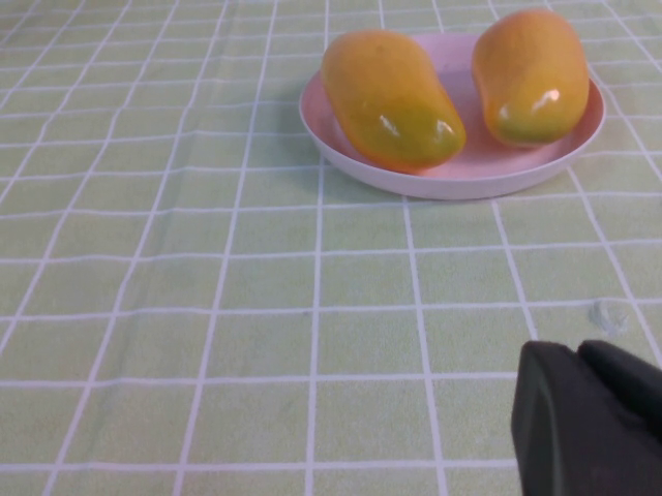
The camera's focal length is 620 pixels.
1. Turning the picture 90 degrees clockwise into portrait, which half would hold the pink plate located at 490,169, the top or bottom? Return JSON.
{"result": "bottom"}
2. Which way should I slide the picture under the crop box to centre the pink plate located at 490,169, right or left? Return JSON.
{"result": "left"}
